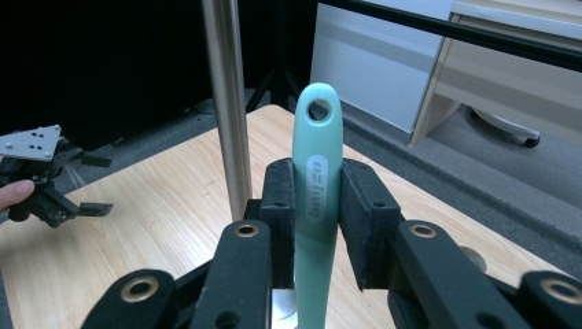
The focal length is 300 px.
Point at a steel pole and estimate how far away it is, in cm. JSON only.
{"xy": [217, 34], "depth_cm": 14.2}
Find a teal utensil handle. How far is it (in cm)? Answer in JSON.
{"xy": [317, 133], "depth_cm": 9.4}
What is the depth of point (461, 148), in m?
1.605
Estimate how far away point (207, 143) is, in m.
0.648
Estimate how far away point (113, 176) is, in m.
0.568
